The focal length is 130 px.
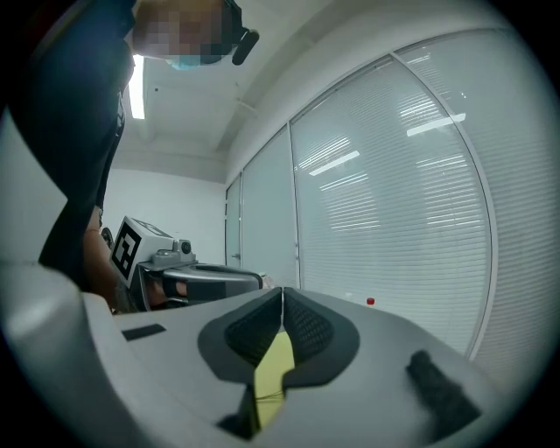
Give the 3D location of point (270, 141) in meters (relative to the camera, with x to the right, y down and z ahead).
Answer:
(-0.133, -0.971, 1.420)

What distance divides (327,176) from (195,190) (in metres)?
2.668

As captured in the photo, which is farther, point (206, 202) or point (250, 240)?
point (206, 202)

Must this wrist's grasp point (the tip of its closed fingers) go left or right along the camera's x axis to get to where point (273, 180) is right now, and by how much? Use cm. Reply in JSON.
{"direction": "left", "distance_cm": 8.0}

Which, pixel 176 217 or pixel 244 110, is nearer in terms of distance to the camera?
pixel 244 110

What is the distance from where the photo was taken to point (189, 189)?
7.694 feet

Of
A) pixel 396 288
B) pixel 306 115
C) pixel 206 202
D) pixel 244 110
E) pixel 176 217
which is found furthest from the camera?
pixel 206 202

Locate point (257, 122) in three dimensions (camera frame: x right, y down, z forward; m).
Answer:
(-0.380, -1.577, 1.750)

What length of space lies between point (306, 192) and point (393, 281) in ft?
2.550

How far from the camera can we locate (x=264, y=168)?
1.474 m

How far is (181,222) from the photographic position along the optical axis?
219.1cm

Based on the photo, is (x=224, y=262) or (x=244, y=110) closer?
(x=244, y=110)

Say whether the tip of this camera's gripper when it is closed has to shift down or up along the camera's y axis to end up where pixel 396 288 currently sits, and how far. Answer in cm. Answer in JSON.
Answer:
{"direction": "down", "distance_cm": 25.6}

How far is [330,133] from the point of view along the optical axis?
80.8 centimetres

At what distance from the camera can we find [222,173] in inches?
110.81

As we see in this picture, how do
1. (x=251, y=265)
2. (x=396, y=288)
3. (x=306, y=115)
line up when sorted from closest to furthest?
(x=396, y=288), (x=306, y=115), (x=251, y=265)

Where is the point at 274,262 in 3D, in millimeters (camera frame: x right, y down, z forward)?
(-71, 374, 1193)

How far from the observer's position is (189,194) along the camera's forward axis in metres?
2.337

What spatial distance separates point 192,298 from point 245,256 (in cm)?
168.9

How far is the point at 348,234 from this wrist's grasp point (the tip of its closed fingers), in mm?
703

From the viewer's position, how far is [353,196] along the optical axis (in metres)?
0.682

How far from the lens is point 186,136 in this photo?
87.81 inches

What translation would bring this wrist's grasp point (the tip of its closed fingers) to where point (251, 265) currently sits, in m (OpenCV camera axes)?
(-0.366, 0.473, 1.445)

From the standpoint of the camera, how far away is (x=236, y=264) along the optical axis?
196.4 cm

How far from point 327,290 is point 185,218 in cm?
268.8

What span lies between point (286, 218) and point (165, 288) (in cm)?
101.9

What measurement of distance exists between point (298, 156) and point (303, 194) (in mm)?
358
